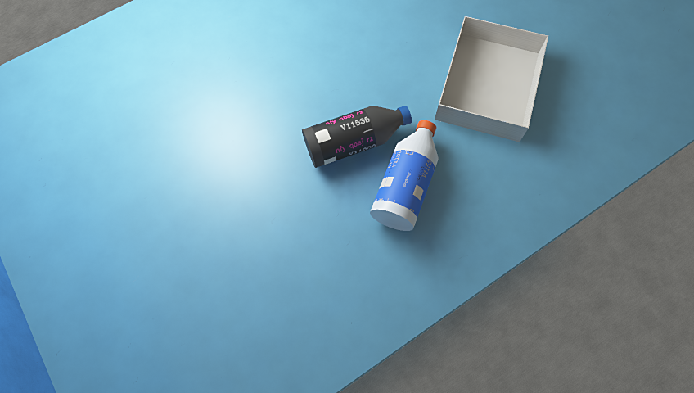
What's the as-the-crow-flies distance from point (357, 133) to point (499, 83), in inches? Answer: 11.0 in
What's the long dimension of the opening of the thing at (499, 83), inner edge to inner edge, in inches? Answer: 7.1 in
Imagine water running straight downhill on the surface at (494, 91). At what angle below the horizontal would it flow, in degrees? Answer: 0°
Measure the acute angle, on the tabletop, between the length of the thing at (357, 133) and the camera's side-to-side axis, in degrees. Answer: 21°
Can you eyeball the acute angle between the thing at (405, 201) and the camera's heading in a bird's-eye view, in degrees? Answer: 25°
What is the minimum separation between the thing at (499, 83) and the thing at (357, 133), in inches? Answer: 1.9 in
